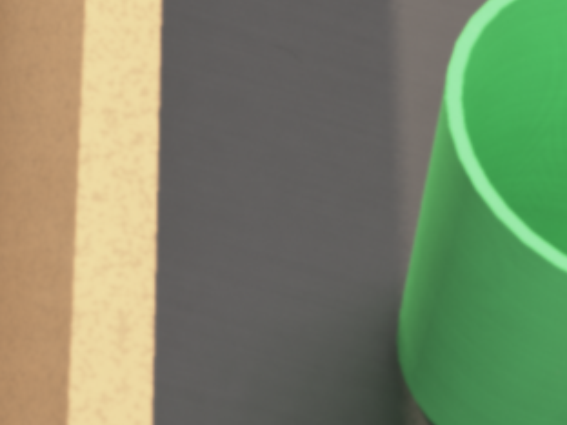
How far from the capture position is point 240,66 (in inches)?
26.51

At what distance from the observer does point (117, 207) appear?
1.419 ft

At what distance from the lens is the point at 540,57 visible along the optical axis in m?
0.606

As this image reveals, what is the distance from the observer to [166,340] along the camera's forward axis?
62.5cm

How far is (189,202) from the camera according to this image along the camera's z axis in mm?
647
